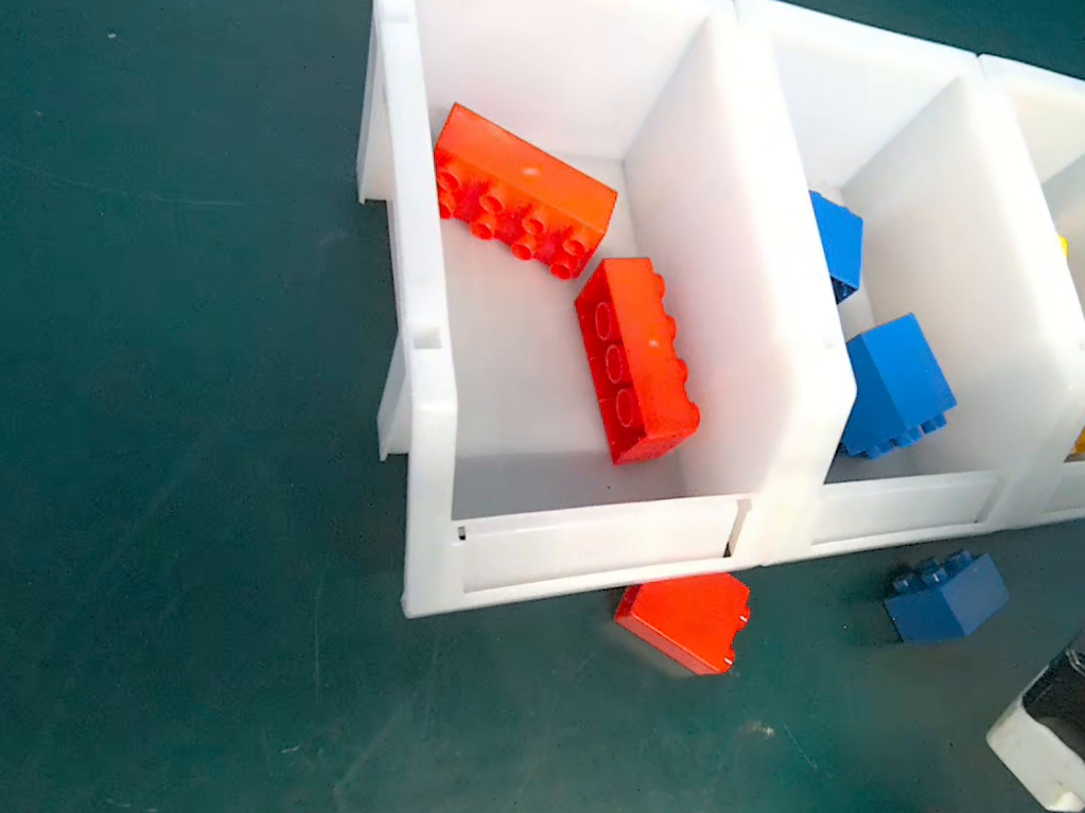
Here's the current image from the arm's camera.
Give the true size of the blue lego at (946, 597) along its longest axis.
4.4 centimeters
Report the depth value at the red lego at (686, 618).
24.1 centimeters
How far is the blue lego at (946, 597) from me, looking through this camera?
26.9 centimeters
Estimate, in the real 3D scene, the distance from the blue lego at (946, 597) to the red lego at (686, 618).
10.5 centimeters
